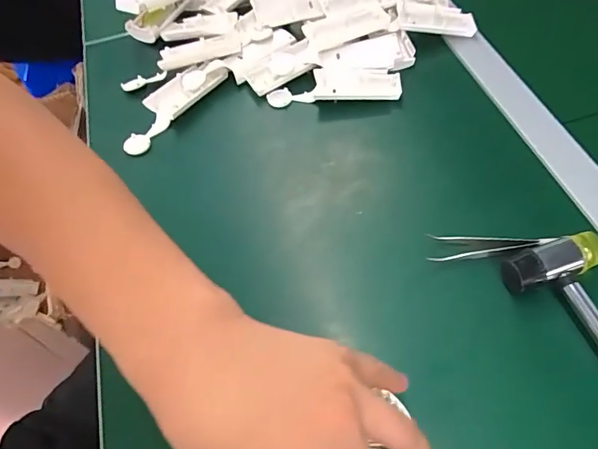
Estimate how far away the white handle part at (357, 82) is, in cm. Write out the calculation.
Endpoints: (315, 84), (401, 84)
Physical size: about 8.8 cm
Size in pixels = 401 - 315 = 86 px
Focal length: about 430 px
Depth = focal length * physical size / size in pixels = 430 * 8.8 / 86 = 44.0 cm
